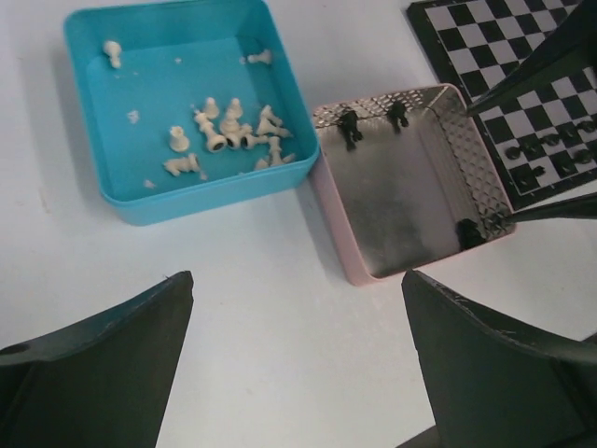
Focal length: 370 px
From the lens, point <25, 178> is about 31.5 cm away.
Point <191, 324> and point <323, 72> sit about 29.8 cm from each other.
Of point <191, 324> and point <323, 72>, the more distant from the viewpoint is point <323, 72>.
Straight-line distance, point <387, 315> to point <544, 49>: 24.1 cm.
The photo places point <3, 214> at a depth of 30.4 cm.
